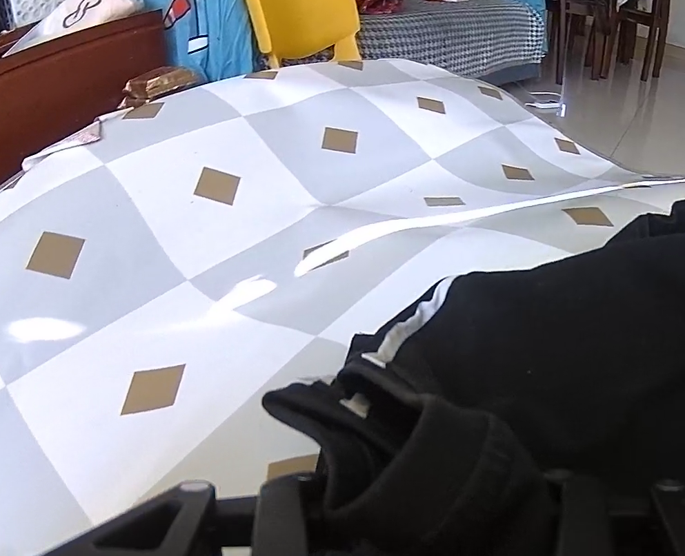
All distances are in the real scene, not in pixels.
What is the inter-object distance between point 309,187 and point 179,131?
0.556ft

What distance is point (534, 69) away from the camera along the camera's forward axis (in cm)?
199.7

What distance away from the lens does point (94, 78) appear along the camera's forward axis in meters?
0.687

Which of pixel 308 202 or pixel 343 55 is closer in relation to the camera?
pixel 308 202

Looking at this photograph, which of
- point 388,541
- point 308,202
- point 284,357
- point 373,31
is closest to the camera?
point 388,541

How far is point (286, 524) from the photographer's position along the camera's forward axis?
0.078m

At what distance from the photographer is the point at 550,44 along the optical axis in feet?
7.035

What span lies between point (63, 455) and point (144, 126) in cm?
39.5

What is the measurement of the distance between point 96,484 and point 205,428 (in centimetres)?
8.7

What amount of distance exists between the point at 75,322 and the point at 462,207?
414 millimetres

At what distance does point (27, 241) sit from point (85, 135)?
18.9 centimetres

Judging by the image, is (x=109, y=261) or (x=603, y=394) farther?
(x=109, y=261)

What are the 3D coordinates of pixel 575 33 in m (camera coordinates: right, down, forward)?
(1.136, -1.309, 2.252)

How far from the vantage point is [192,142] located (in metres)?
0.560

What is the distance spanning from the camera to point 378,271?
0.400m

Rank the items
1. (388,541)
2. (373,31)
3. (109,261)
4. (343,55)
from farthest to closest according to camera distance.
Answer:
(373,31)
(343,55)
(109,261)
(388,541)

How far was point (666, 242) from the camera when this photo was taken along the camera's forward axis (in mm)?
167

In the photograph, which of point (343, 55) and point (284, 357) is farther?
point (343, 55)

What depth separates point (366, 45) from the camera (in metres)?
1.090

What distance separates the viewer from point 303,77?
2.379ft

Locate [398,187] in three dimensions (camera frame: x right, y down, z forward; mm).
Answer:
(66, -111, 624)

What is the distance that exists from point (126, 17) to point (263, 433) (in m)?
0.735

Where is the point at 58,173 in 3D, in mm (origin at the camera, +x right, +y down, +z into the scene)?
(-307, -117, 484)
